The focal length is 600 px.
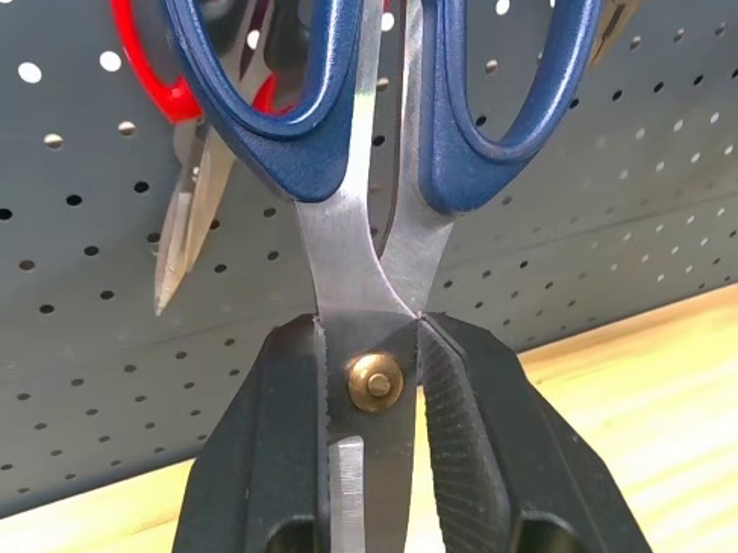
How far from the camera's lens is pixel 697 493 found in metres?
0.348

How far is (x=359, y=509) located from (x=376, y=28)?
0.084m

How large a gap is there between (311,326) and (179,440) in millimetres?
265

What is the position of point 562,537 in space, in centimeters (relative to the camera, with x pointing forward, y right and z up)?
(6.4, 2.0, -2.8)

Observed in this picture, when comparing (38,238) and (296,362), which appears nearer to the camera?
(296,362)

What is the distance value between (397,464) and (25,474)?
0.905ft

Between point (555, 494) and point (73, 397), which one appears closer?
point (555, 494)

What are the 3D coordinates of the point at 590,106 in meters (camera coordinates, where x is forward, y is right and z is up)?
(0.281, 0.101, 0.078)

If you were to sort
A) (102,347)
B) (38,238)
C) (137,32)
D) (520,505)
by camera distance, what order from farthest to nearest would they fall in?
1. (102,347)
2. (38,238)
3. (137,32)
4. (520,505)

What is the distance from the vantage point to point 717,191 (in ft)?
1.204

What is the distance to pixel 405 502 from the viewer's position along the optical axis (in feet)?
0.365

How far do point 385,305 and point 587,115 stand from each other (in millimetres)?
220

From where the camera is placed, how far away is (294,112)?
0.091 m

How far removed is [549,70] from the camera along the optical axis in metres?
0.110

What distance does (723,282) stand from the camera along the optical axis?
45.1 centimetres

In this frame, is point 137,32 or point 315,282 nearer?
point 315,282

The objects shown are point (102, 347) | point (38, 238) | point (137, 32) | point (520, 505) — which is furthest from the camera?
point (102, 347)

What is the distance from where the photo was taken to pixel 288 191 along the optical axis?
3.60 inches

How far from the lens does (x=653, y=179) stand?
334 mm

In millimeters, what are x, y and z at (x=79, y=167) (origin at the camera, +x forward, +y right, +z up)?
(198, -100, 38)

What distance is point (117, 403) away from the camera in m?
0.291

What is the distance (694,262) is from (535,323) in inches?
4.87

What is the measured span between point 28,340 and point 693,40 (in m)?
0.323
